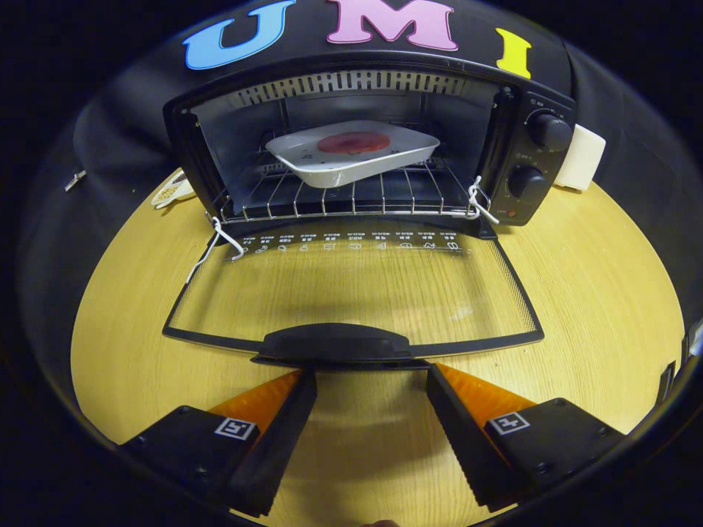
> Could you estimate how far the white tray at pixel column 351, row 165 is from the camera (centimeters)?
The depth is 17.4 cm.
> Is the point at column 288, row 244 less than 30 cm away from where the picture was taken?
Yes.
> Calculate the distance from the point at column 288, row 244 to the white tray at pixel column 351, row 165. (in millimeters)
About 115 mm, straight-line.
